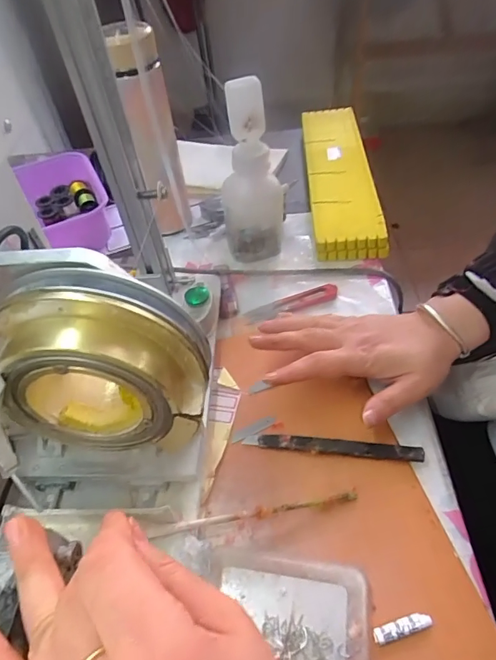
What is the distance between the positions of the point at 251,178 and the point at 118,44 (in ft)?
0.563

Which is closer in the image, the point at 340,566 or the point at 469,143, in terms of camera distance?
the point at 340,566

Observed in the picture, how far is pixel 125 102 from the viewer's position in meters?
0.463

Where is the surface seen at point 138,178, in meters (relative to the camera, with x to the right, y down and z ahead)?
(-0.092, -0.129, 0.384)

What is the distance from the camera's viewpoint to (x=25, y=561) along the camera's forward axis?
177 millimetres

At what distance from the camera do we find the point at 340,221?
0.537 meters

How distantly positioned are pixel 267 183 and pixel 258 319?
14.6 centimetres

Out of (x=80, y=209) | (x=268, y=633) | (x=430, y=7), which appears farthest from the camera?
(x=430, y=7)

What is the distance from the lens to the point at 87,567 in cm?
15.5

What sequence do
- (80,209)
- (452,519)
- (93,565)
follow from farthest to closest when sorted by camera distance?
(80,209), (452,519), (93,565)

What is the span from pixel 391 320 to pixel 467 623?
8.95 inches

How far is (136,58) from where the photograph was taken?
43.5 centimetres

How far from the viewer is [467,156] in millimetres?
2086

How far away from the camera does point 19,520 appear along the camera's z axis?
183mm

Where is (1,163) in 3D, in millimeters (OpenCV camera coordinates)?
(-264, -178, 486)

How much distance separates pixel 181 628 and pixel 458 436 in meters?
0.488

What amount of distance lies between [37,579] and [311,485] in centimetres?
21.5

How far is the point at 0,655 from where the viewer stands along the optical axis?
6.33 inches

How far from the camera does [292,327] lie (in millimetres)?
405

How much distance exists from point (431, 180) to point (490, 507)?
6.327 feet

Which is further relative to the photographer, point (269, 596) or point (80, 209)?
point (80, 209)

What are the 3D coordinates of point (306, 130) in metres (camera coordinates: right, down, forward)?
(0.090, -0.309, 0.703)

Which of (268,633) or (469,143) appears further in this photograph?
(469,143)
